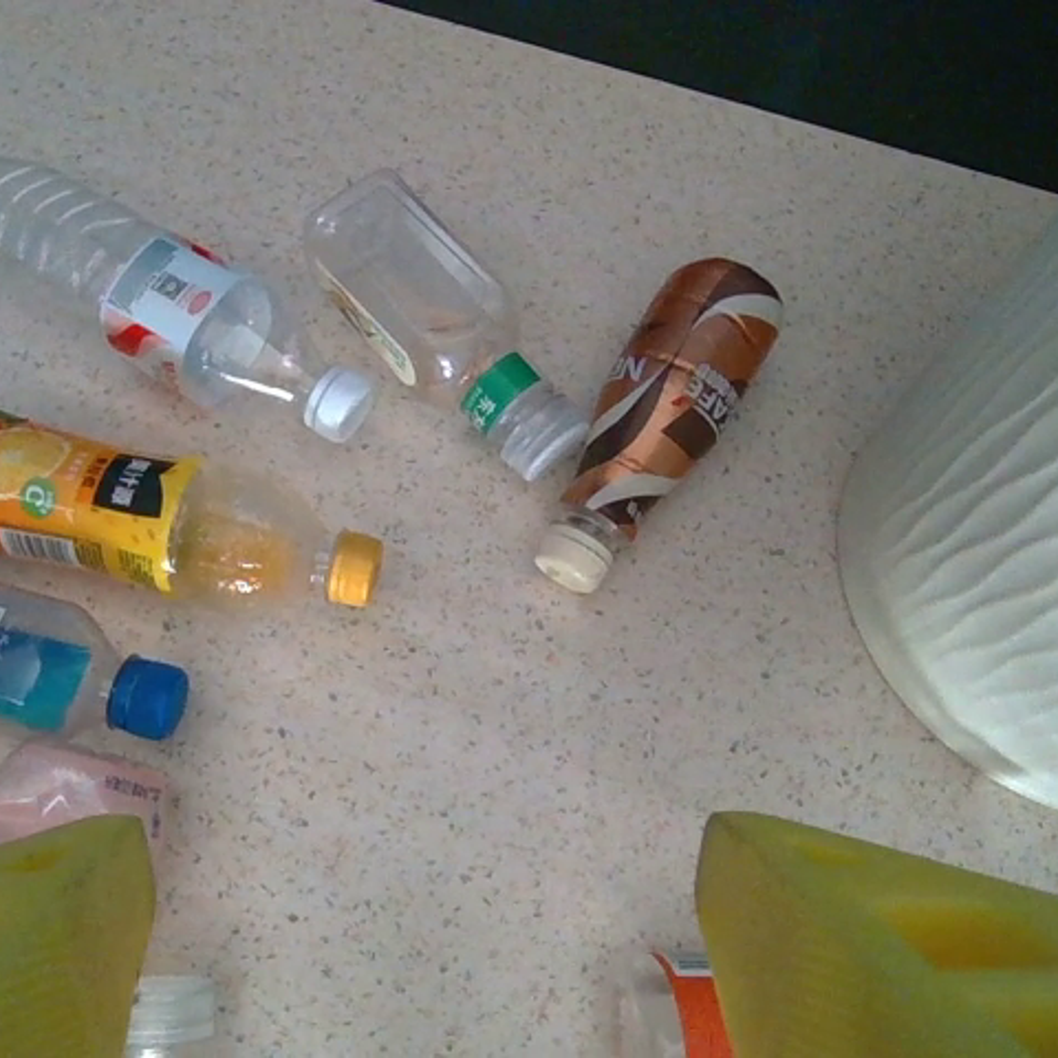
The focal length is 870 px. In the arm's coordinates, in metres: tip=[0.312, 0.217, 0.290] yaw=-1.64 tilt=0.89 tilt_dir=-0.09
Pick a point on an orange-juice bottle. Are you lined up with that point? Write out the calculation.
Orange-juice bottle: at (102, 510)
Going straight down, the gripper lands at: (408, 915)
Error right in the image ≈ -0.124 m
Error up in the image ≈ 0.150 m
Image right, in the arm's axes = (cos(yaw), sin(yaw)) = (cos(-1.64), sin(-1.64)) = (-0.069, -0.998)
Image up, in the arm's axes = (-sin(yaw), cos(yaw)) = (0.998, -0.069)
Move = error right × image right + error up × image up = -0.124 × (-0.069, -0.998) + 0.150 × (0.998, -0.069) = (0.158, 0.113) m
Target = tip + move = (0.312, 0.217) + (0.158, 0.113) = (0.470, 0.330) m
Distance to move = √(0.158² + 0.113²) = 0.194 m
Lined up (within 0.02 m)? 0.194 ≥ 0.02, so no
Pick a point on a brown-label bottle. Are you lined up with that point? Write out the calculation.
Brown-label bottle: at (673, 411)
Going straight down, the gripper lands at: (408, 915)
Error right in the image ≈ 0.115 m
Error up in the image ≈ 0.200 m
Image right, in the arm's axes = (cos(yaw), sin(yaw)) = (cos(-1.64), sin(-1.64)) = (-0.069, -0.998)
Image up, in the arm's axes = (-sin(yaw), cos(yaw)) = (0.998, -0.069)
Move = error right × image right + error up × image up = 0.115 × (-0.069, -0.998) + 0.200 × (0.998, -0.069) = (0.192, -0.129) m
Target = tip + move = (0.312, 0.217) + (0.192, -0.129) = (0.504, 0.088) m
Distance to move = √(0.192² + (-0.129)²) = 0.231 m
Lined up (within 0.02 m)? 0.231 ≥ 0.02, so no
